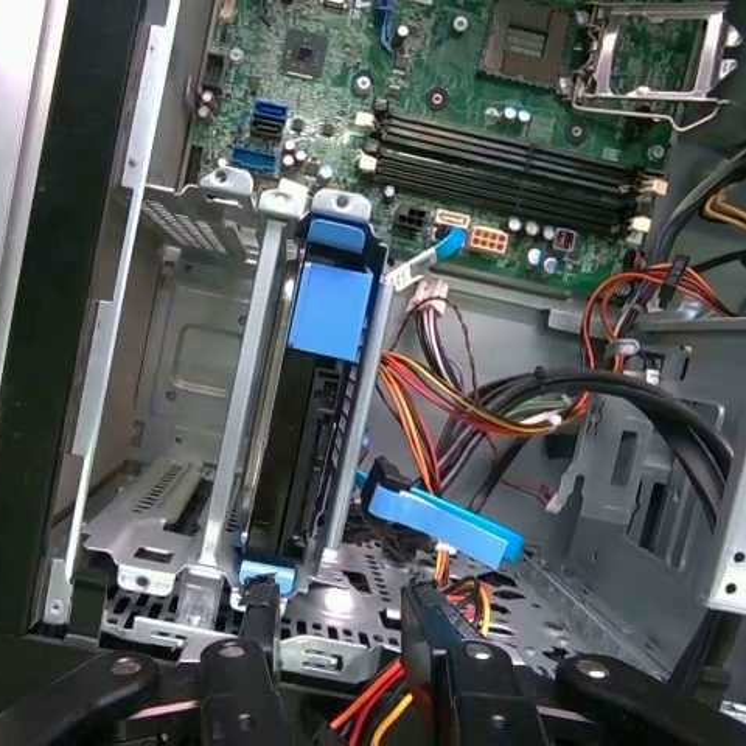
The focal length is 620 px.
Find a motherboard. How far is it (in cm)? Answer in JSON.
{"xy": [426, 108], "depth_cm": 32.1}
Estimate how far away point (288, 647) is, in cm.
18.1
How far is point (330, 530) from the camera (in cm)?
20.0
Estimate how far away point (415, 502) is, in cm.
16.0
